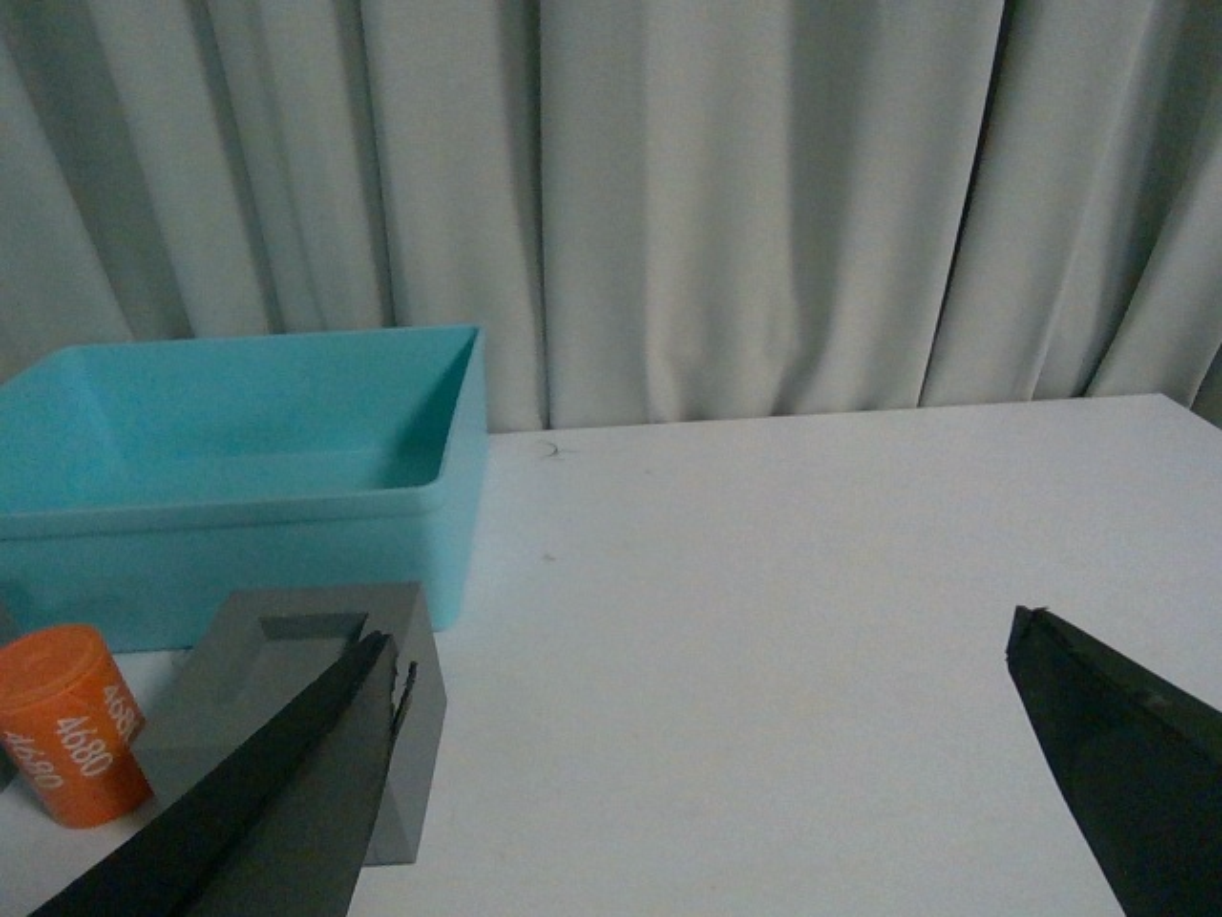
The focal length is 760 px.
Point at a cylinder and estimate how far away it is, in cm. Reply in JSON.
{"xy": [69, 723], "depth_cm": 30.6}
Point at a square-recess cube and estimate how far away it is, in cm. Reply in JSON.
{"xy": [235, 694], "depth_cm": 30.3}
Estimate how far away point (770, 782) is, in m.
0.347
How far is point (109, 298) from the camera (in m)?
0.568
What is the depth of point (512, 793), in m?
0.346
